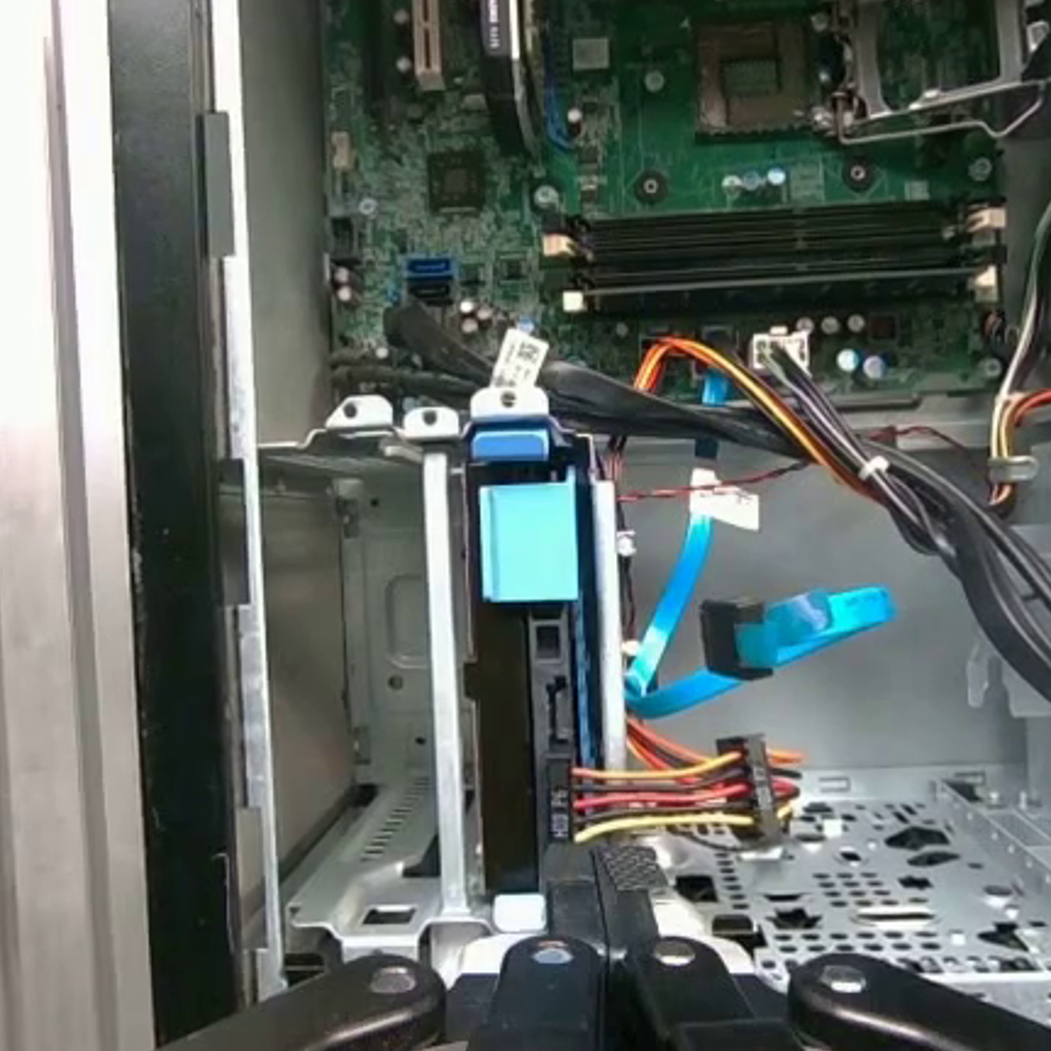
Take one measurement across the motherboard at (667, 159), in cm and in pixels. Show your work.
Actual span ~ 24.3 cm
Edge pixels: (327, 159), (998, 159)
Apparent span = 998 - 327 = 671 px
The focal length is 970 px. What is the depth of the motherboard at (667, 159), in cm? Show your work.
Distance from the camera = focal length * actual span / apparent span = 970 * 24.3 / 671 = 35.1 cm
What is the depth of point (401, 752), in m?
0.376
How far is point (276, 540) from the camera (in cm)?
29.8
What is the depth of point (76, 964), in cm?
38.9
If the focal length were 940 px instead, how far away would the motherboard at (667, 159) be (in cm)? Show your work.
Distance from the camera = focal length * actual span / apparent span = 940 * 24.3 / 671 = 34.0 cm
